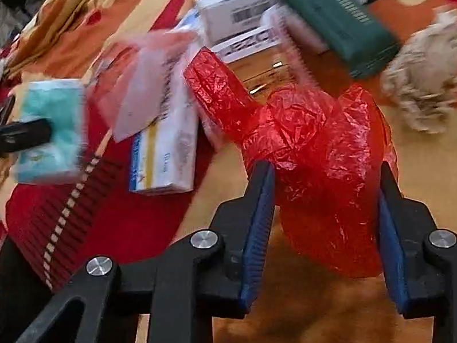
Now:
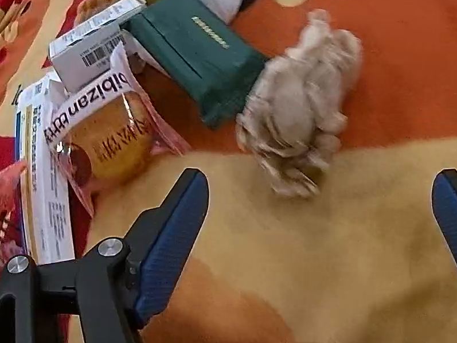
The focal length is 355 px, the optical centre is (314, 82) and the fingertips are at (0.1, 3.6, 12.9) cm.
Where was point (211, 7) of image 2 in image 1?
out of view
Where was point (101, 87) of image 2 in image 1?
[256, 37]
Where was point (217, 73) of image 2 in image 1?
[363, 41]
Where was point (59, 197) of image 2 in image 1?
[189, 127]
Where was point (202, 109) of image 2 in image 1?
[350, 66]
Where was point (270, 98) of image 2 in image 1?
[424, 52]
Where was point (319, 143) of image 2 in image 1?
[447, 96]
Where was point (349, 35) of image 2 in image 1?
out of view
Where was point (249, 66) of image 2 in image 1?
[385, 42]
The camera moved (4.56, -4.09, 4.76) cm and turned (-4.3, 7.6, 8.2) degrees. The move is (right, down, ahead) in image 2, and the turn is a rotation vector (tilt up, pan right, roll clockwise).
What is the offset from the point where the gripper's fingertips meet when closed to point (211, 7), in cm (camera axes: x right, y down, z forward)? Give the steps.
In image 1: out of view, so can't triangulate
Depth ≈ 21.0 cm
Right of the camera ≈ -6.4 cm
Down from the camera ≈ -4.7 cm
Offset = (right, down, depth) − fingertips = (-6.4, -4.7, 21.0) − (0.1, 3.6, 12.9) = (-6.5, -8.3, 8.1) cm
Between the fingers? no
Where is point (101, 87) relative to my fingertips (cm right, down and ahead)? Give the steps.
In image 1: (256, 37)
Lens distortion: too large to triangulate
Depth ≈ 17.0 cm
Right of the camera ≈ -11.7 cm
Down from the camera ≈ 0.2 cm
Offset = (right, down, depth) − fingertips = (-11.7, 0.2, 17.0) − (0.1, 3.6, 12.9) = (-11.8, -3.4, 4.1) cm
Between the fingers? no
